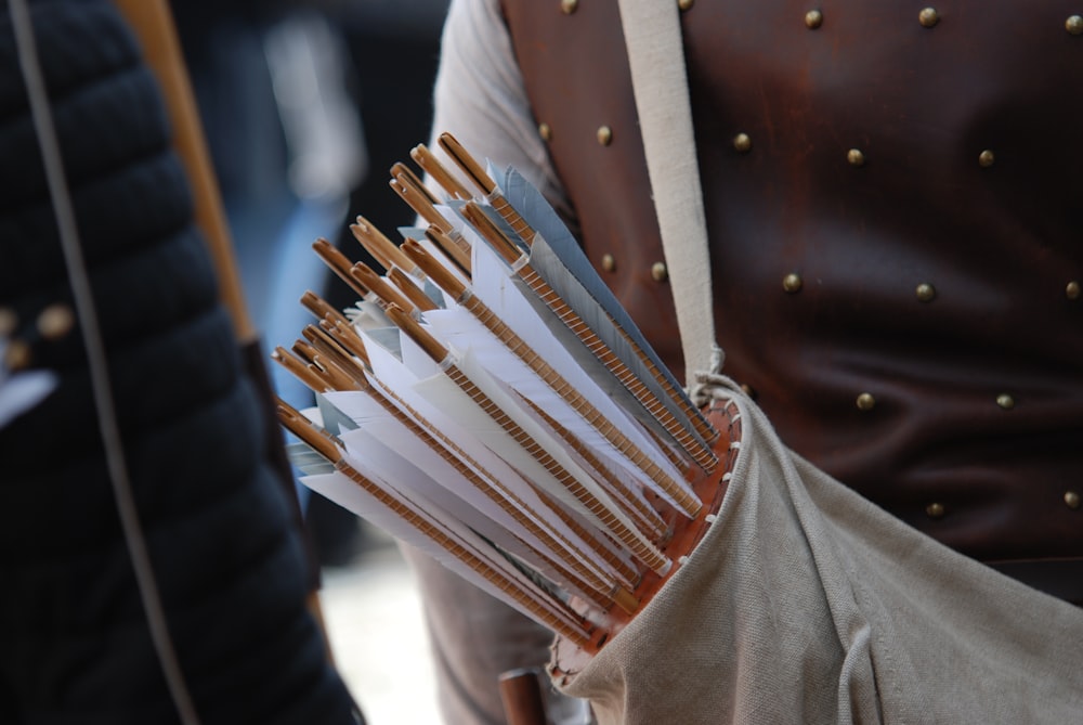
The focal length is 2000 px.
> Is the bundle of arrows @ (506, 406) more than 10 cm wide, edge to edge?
yes
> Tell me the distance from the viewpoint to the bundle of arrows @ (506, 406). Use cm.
roughly 101.2 cm
